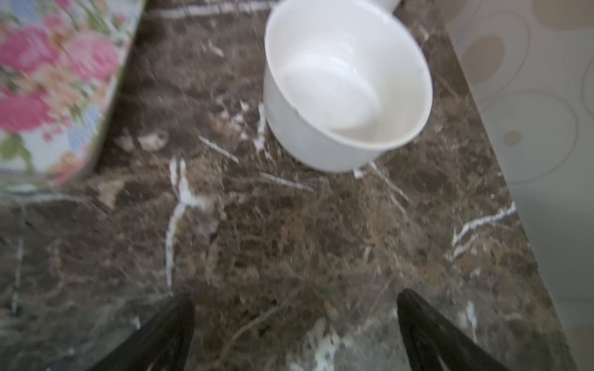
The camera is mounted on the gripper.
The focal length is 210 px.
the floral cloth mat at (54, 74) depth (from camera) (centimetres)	13
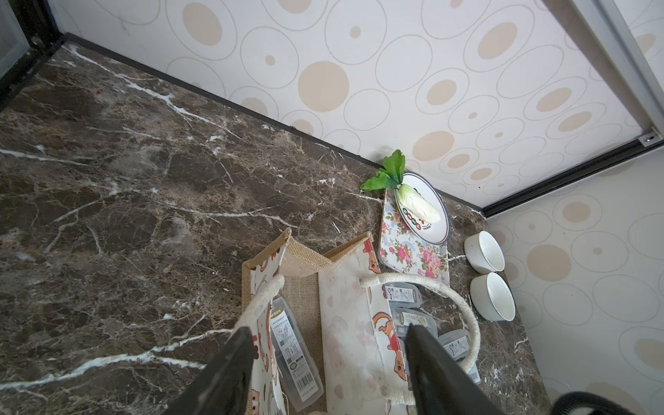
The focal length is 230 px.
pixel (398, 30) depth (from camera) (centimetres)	40
